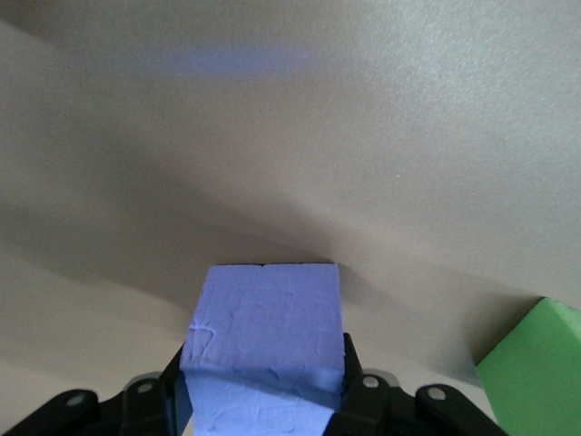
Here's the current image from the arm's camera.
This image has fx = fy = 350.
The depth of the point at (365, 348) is 19.4 cm.
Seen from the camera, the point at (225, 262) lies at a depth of 17.2 cm.
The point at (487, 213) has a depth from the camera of 15.1 cm.
